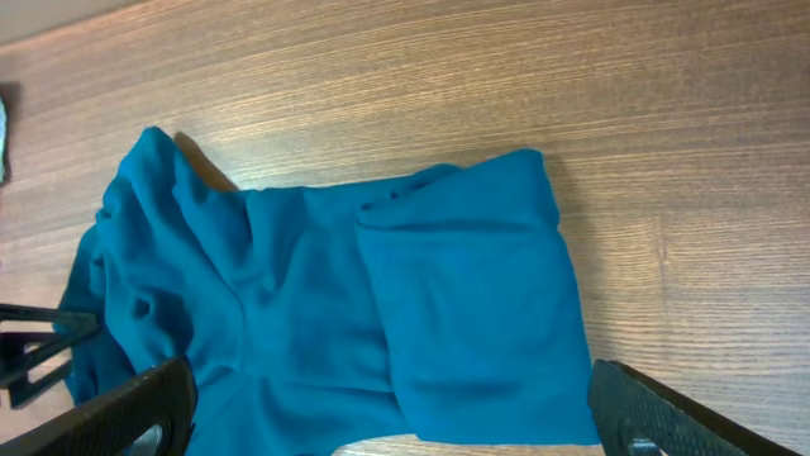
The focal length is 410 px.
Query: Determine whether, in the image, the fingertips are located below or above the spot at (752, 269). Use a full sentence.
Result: The fingertips appear below the spot at (752, 269) in the image.
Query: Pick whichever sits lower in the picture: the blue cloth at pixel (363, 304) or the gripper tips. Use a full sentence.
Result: The gripper tips are lower in the picture.
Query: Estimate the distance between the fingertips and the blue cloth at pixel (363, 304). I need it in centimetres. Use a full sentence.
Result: Right now, the blue cloth is 22 centimetres from the gripper tips.
